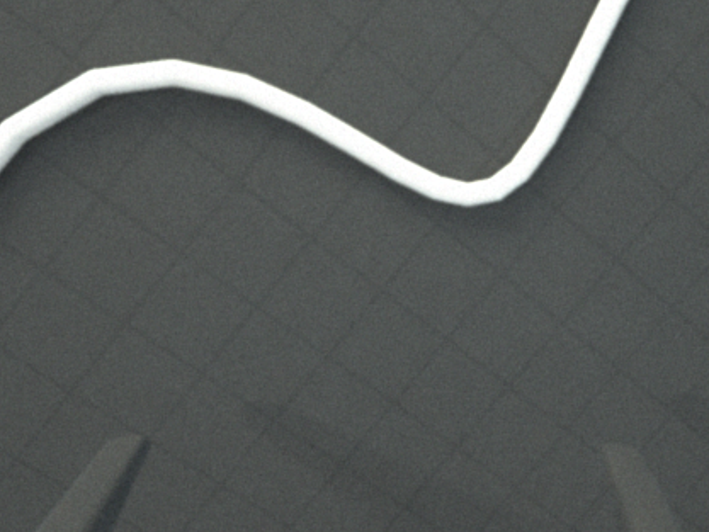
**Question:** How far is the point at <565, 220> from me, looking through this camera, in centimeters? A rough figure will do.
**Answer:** 15 centimeters

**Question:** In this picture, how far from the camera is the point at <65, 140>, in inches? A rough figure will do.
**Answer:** 5 inches

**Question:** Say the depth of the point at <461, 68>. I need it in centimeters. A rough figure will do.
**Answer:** 14 centimeters

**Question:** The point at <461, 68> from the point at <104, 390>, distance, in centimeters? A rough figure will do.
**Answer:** 10 centimeters

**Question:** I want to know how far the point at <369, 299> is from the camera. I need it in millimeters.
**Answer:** 149 millimeters

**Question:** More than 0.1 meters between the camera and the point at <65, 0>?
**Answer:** yes

